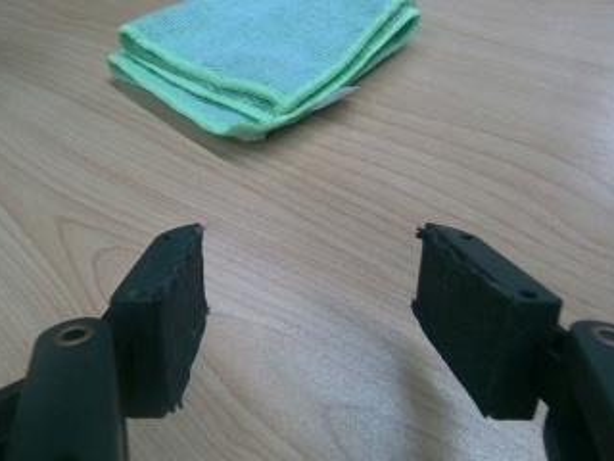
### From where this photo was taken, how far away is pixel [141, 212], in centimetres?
Depth: 16.4 centimetres.

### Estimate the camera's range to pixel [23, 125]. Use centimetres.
It's 21.1 centimetres away.

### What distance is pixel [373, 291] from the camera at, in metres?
Maybe 0.135 metres.

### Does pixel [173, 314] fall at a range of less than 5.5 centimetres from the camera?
No

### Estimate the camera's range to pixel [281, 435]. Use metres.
The depth is 0.108 metres.

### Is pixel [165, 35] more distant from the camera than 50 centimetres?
No

